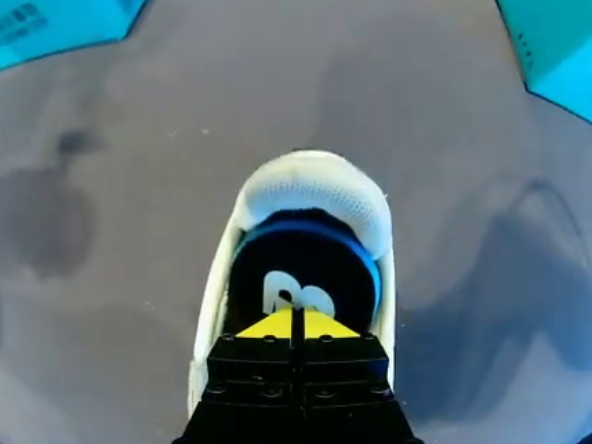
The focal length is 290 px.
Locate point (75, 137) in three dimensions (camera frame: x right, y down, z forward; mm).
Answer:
(-198, -71, 196)

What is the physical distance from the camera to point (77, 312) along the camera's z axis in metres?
0.183

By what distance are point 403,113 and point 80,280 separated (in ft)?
0.947

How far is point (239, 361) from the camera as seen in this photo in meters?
0.073

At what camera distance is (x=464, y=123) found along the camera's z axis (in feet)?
0.655

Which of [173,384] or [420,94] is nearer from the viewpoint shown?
[173,384]

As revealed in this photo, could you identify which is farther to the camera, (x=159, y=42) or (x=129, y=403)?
(x=159, y=42)

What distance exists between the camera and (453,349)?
18.4cm

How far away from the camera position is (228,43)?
20.4 centimetres

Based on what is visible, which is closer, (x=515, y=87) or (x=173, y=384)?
(x=173, y=384)

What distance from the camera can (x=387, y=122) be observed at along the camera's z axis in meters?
0.199

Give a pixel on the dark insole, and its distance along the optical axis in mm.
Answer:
[301, 276], 99 mm

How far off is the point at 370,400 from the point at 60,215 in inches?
10.23

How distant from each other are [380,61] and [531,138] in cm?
16.5

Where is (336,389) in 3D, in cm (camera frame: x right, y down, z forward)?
(1.1, 4.6, 7.0)

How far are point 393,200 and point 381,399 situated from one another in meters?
0.150

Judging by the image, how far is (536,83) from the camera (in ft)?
0.623

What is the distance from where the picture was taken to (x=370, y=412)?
60 millimetres
